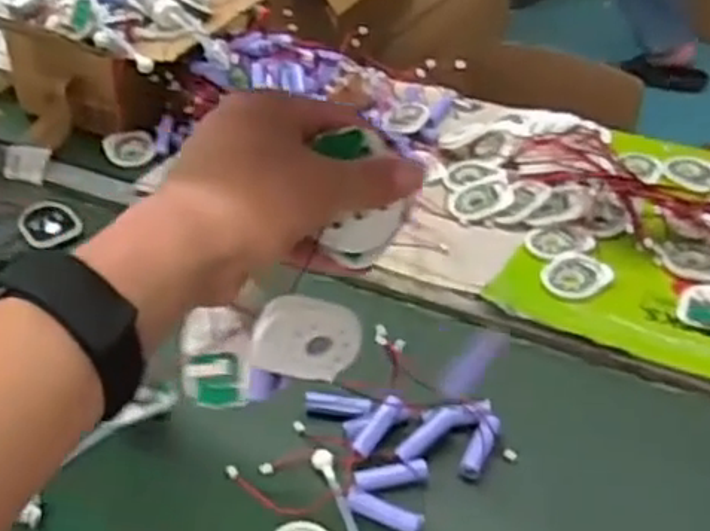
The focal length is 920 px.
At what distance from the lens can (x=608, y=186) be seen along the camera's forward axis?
85.2 centimetres

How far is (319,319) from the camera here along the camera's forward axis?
47.5cm

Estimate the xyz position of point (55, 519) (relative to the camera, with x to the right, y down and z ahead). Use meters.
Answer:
(-0.206, 0.175, 0.623)

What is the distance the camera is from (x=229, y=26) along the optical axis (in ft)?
3.332

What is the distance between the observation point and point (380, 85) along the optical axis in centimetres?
104.0

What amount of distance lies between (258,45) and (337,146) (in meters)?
0.615

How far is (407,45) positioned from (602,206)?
1.515 meters

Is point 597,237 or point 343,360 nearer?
point 343,360

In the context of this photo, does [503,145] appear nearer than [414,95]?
Yes

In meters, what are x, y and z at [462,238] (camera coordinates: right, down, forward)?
(0.098, -0.024, 0.848)

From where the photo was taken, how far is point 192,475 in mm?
669

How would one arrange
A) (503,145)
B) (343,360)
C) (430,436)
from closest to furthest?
1. (343,360)
2. (430,436)
3. (503,145)

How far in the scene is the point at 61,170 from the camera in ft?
3.339

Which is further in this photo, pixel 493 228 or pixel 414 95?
pixel 414 95

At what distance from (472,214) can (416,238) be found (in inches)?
2.75

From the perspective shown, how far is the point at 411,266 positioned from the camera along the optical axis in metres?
0.809

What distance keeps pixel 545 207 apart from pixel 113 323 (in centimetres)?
61.9

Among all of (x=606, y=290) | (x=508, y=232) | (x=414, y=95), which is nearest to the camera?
(x=606, y=290)

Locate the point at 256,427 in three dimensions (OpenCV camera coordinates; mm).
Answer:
(-74, 122, 688)

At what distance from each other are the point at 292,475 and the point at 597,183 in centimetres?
41.5

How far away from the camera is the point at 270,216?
0.367m

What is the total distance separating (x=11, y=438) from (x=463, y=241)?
60.3 centimetres

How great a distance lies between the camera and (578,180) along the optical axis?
87.0 cm
